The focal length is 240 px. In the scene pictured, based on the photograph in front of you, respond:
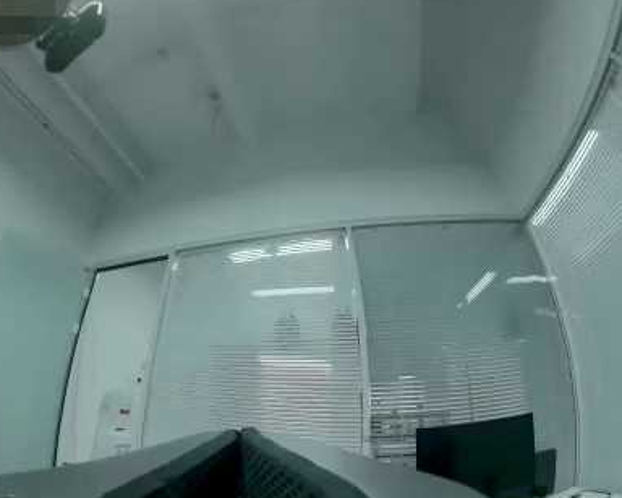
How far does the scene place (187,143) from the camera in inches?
97.98

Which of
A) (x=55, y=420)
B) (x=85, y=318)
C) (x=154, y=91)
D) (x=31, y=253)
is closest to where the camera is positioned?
(x=55, y=420)

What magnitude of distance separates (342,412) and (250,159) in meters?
2.25

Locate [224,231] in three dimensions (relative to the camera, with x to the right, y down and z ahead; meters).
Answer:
(-0.668, -0.157, 1.863)

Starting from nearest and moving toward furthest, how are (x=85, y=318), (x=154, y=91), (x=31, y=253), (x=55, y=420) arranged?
(x=55, y=420) < (x=31, y=253) < (x=85, y=318) < (x=154, y=91)

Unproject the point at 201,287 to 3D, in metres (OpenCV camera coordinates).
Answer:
(-0.770, 0.263, 1.607)

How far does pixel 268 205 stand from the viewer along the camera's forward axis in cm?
197.3

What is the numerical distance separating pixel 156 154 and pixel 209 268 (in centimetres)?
180.9

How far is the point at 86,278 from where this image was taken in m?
1.77

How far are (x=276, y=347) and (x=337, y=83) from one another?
251.3cm

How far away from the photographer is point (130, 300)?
5.382 ft

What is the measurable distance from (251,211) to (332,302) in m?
0.98

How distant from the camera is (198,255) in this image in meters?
1.78

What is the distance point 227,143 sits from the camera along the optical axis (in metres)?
2.58

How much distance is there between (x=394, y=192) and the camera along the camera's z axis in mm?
1946

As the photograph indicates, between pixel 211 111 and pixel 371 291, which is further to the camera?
pixel 211 111

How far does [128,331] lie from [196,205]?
1.27 metres

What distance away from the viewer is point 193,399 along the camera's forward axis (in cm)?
114.8

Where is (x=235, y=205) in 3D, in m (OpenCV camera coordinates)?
(-0.613, -0.383, 2.015)

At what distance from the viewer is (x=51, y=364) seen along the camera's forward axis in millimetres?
1124

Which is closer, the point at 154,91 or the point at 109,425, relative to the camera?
the point at 109,425

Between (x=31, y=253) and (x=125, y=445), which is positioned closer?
(x=125, y=445)

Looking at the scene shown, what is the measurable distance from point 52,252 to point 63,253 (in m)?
0.12
